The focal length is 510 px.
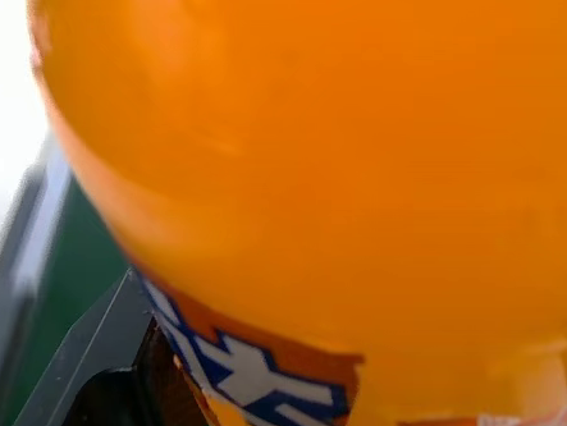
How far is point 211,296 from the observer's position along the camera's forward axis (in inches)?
2.06

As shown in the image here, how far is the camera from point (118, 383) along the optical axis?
64 mm

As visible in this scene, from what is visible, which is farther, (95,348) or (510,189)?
(95,348)

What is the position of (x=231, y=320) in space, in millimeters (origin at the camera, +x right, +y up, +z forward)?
(-5, -11, 53)

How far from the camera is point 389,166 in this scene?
0.044 meters

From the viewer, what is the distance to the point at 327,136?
4.4cm

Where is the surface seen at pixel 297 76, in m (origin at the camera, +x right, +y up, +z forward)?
(0.001, 0.012, 0.044)

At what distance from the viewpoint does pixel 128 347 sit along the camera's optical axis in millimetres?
65

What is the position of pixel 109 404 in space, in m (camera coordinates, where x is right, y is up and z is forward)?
(-0.021, -0.023, 0.065)

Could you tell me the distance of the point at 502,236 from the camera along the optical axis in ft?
0.140

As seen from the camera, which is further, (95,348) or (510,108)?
(95,348)

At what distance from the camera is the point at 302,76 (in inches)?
1.72

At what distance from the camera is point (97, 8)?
4.9cm

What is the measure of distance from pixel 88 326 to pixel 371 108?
48 millimetres

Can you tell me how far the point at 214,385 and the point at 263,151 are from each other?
3.0 centimetres

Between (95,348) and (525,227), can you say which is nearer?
(525,227)

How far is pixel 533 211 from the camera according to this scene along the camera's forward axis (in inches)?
1.66

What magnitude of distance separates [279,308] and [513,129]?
2.8cm

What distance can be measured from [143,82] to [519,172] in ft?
0.116
